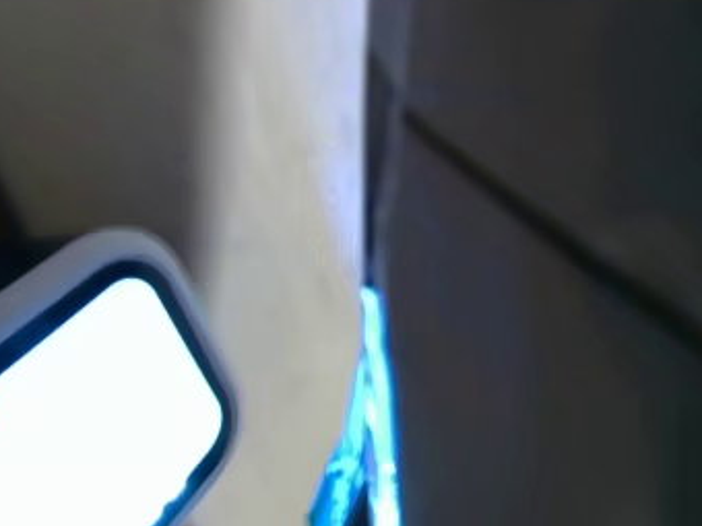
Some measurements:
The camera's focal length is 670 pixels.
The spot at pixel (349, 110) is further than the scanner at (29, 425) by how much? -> by 0.046 m
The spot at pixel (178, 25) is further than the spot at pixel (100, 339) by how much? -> by 0.031 m
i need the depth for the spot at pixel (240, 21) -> 0.195 m.
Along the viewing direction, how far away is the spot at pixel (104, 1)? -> Depth: 0.203 m.
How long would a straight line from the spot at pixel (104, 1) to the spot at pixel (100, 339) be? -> I get 0.102 m.
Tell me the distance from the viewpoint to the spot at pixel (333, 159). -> The depth is 0.212 m.
